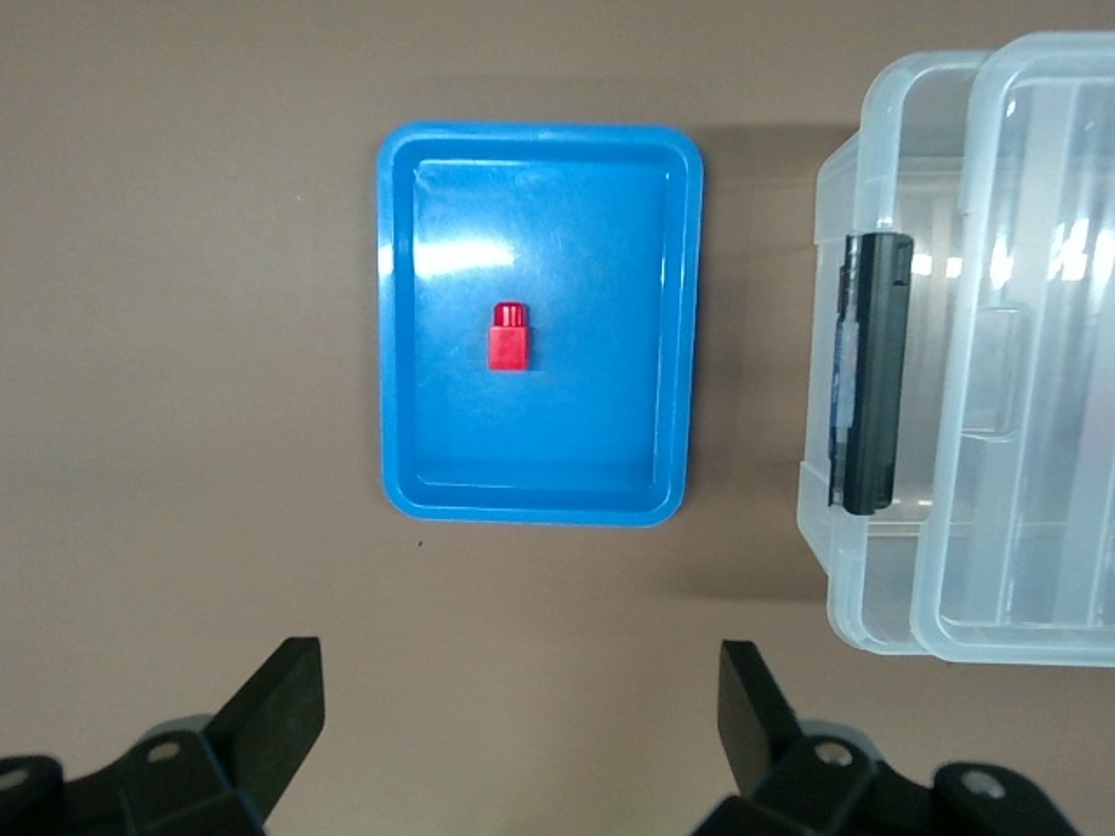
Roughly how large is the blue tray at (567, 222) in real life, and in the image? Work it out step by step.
True size: about 33.4 cm
Edge pixels: (533, 521), (541, 126)
Size in the image = sqrt((541 - 533)^2 + (521 - 126)^2) = 395 px
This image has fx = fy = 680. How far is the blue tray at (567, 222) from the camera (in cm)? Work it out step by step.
Depth = focal length * true size / size in the image = 680 * 33.4 / 395 = 57.5 cm
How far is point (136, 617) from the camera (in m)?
0.658
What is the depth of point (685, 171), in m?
0.543
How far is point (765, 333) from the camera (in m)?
0.594
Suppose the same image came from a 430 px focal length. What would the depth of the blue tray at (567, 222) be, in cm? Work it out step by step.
Depth = focal length * true size / size in the image = 430 * 33.4 / 395 = 36.4 cm
